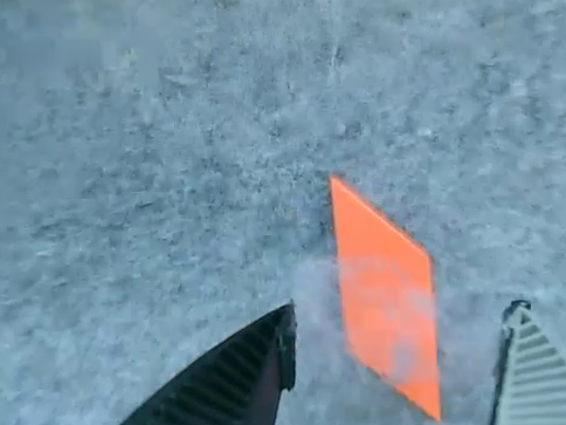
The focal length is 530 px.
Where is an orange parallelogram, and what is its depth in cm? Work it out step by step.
Position in the image: (387, 296)
Edge pixels: (341, 302), (435, 293)
Size in the image = √((435 − 341)² + (302 − 293)²) = 94 px
True size ≈ 2.7 cm
Depth = focal length × true size ÷ size in the image = 530 × 2.7 ÷ 94 = 15.2 cm
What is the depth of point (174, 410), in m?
0.09
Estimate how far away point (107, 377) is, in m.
0.17
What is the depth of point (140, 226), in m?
0.16
